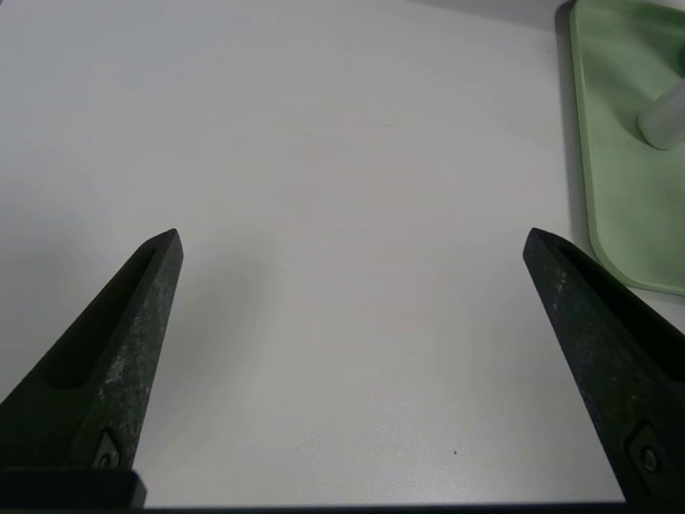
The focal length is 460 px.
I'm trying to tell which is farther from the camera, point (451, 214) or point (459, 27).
point (459, 27)
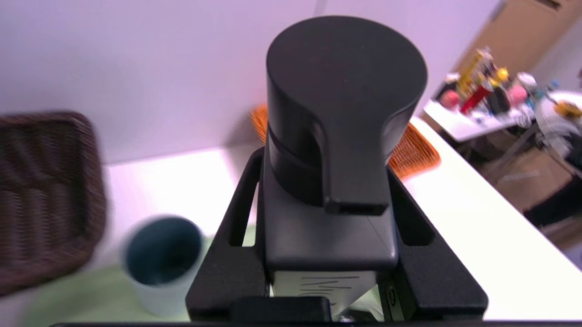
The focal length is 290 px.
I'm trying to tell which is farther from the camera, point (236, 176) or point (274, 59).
point (236, 176)
